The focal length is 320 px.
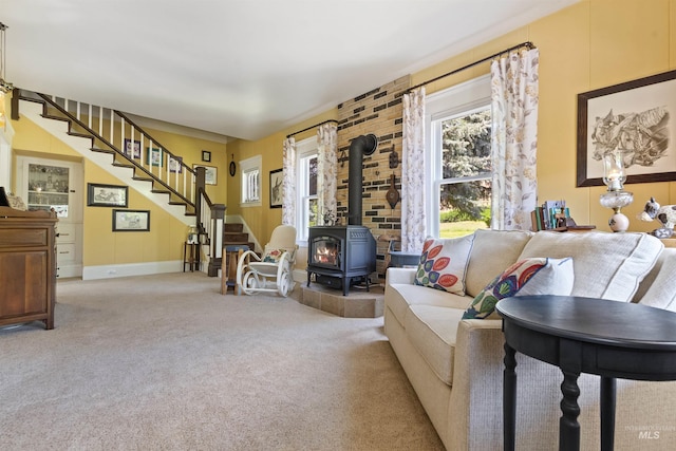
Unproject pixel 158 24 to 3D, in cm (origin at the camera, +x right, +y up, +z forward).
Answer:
(-164, 183, 296)

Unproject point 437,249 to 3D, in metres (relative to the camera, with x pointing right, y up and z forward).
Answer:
(0.79, -0.19, 2.58)

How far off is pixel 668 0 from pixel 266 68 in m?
3.44

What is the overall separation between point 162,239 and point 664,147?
708cm

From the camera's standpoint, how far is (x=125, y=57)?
3557 mm

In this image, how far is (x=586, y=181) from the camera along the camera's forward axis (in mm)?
2465

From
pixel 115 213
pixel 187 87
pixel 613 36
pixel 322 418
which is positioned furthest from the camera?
pixel 115 213

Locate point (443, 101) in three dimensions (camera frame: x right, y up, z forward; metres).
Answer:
(1.12, 1.32, 3.46)

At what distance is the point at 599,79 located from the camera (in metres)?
2.41

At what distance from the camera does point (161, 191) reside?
6.33 m

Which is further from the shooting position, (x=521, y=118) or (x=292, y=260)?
(x=292, y=260)

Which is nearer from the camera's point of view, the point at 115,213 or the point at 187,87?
the point at 187,87

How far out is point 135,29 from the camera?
303 cm

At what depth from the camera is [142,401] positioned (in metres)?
1.69

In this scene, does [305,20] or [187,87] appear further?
[187,87]

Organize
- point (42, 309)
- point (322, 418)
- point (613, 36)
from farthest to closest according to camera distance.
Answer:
point (42, 309) → point (613, 36) → point (322, 418)

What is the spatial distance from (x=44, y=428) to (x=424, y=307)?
1.92m

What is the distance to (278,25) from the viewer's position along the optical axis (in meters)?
2.97

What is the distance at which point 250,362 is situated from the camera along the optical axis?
2201mm

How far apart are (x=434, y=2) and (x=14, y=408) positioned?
148 inches

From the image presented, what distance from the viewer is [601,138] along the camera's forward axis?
2395 mm

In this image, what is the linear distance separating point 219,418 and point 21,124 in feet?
19.9

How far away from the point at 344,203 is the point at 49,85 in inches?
169
